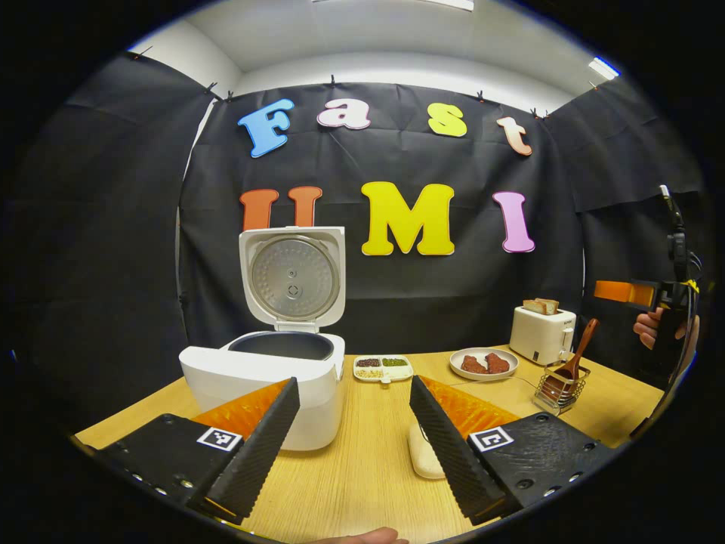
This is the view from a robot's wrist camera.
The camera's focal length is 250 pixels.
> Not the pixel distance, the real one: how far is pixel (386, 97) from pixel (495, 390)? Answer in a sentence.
The Euclidean distance from pixel (386, 97) to pixel (495, 390) measures 1212 mm.
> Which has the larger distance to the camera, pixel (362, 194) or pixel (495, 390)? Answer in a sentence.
Checking pixel (362, 194) against pixel (495, 390), the farther from the camera turns out to be pixel (362, 194).
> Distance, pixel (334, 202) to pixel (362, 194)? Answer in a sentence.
The 3D distance between pixel (334, 202) and pixel (362, 194) comes to 100 mm.
